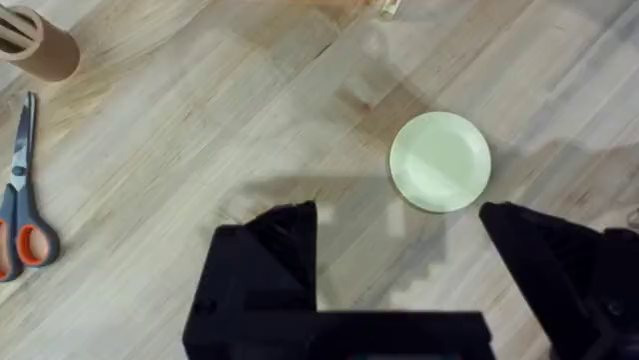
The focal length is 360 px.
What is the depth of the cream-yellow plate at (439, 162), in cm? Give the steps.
True span ≈ 11.7 cm
Edge pixels: (387, 162), (491, 162)
Span in the image = 491 - 387 = 104 px
Depth = focal length · true span / span in the image = 360 · 11.7 / 104 = 40.5 cm
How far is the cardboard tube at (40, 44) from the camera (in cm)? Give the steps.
True span ≈ 5.5 cm
Edge pixels: (28, 71), (50, 24)
Span in the image = √((50 - 28)² + (71 - 24)²) = 52 px
Depth = focal length · true span / span in the image = 360 · 5.5 / 52 = 38.1 cm
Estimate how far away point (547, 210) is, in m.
0.416
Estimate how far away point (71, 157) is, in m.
0.414
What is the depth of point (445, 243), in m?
0.410
